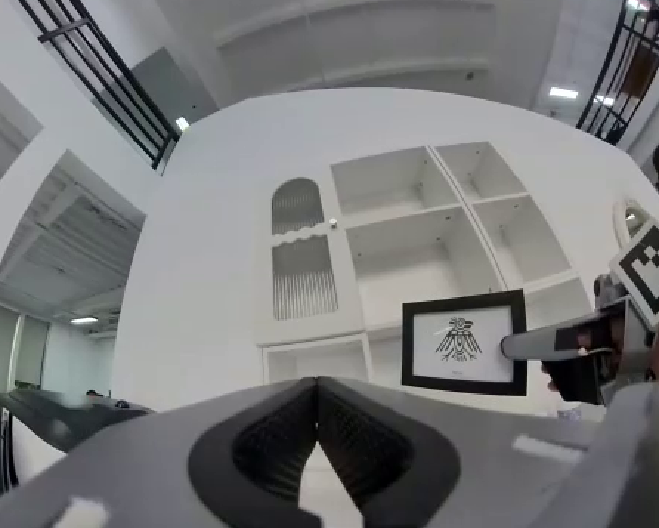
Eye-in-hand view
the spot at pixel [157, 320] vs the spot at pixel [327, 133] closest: the spot at pixel [157, 320]
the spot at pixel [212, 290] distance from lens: 98.1 cm
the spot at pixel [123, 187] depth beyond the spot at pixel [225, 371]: 43.6 cm
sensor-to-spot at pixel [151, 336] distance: 93.8 cm
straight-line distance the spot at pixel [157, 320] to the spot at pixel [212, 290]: 38.8 cm
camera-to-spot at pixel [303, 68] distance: 327.5 cm
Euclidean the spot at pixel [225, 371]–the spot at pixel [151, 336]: 53.0 cm
